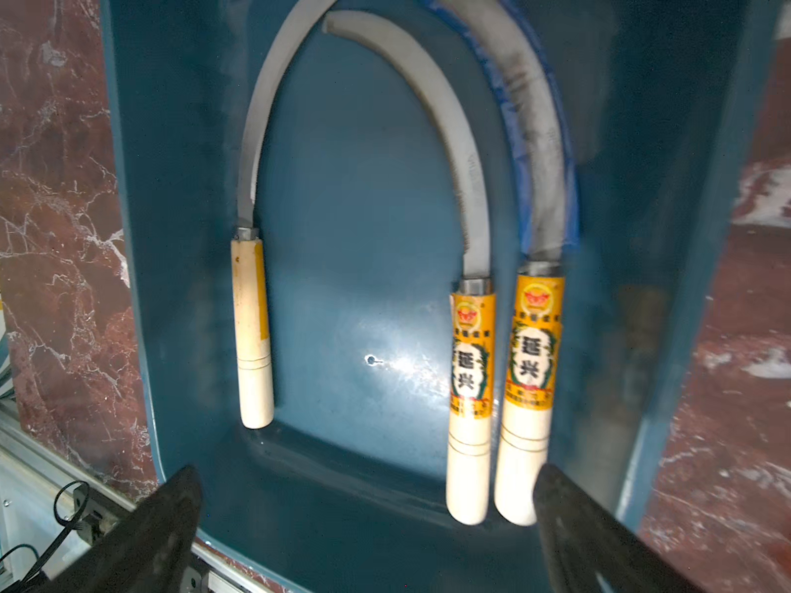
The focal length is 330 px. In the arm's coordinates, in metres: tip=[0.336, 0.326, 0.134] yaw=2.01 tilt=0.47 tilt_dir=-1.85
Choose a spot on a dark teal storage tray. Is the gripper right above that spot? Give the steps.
Dark teal storage tray: pixel (325, 505)
Where the gripper would land: (435, 352)
Gap right in the image ≈ -0.070 m
Gap up in the image ≈ -0.107 m
Image right, in the arm's axes = (cos(yaw), sin(yaw)) = (cos(2.01), sin(2.01)) = (-0.425, 0.905)
Image up, in the arm's axes = (-sin(yaw), cos(yaw)) = (-0.905, -0.425)
Move = gap right × image right + gap up × image up = -0.070 × (-0.425, 0.905) + (-0.107) × (-0.905, -0.425) = (0.127, -0.018) m
New position = tip + move = (0.336, 0.326) + (0.127, -0.018) = (0.463, 0.308) m
Distance to move = √(0.127² + (-0.018)²) = 0.128 m
Lined up (within 0.02 m)? 0.128 ≥ 0.02, so no
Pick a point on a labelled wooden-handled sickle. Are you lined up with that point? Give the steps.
Labelled wooden-handled sickle: pixel (365, 27)
Where the gripper would land: (435, 352)
Gap right in the image ≈ -0.042 m
Gap up in the image ≈ 0.165 m
Image right, in the arm's axes = (cos(yaw), sin(yaw)) = (cos(2.01), sin(2.01)) = (-0.425, 0.905)
Image up, in the arm's axes = (-sin(yaw), cos(yaw)) = (-0.905, -0.425)
Move = gap right × image right + gap up × image up = -0.042 × (-0.425, 0.905) + 0.165 × (-0.905, -0.425) = (-0.131, -0.108) m
New position = tip + move = (0.336, 0.326) + (-0.131, -0.108) = (0.205, 0.218) m
Distance to move = √((-0.131)² + (-0.108)²) = 0.170 m
Lined up (within 0.02 m)? 0.170 ≥ 0.02, so no
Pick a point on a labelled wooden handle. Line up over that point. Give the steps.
Labelled wooden handle: pixel (252, 338)
Where the gripper would land: (435, 352)
Gap right in the image ≈ -0.123 m
Gap up in the image ≈ -0.002 m
Image right, in the arm's axes = (cos(yaw), sin(yaw)) = (cos(2.01), sin(2.01)) = (-0.425, 0.905)
Image up, in the arm's axes = (-sin(yaw), cos(yaw)) = (-0.905, -0.425)
Move = gap right × image right + gap up × image up = -0.123 × (-0.425, 0.905) + (-0.002) × (-0.905, -0.425) = (0.054, -0.110) m
New position = tip + move = (0.336, 0.326) + (0.054, -0.110) = (0.390, 0.216) m
Distance to move = √(0.054² + (-0.110)²) = 0.123 m
Lined up before the move (within 0.02 m)? 0.123 ≥ 0.02, so no
